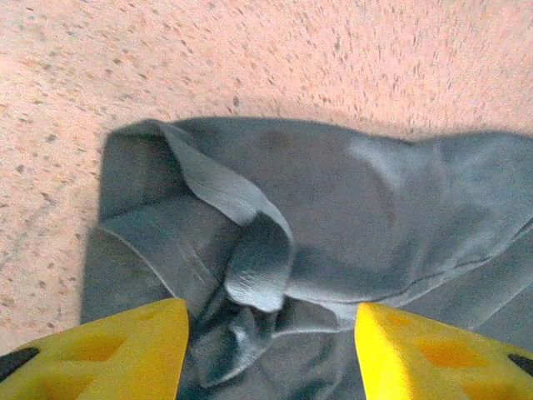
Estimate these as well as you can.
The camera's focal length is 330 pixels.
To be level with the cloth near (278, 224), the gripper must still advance 65 mm.
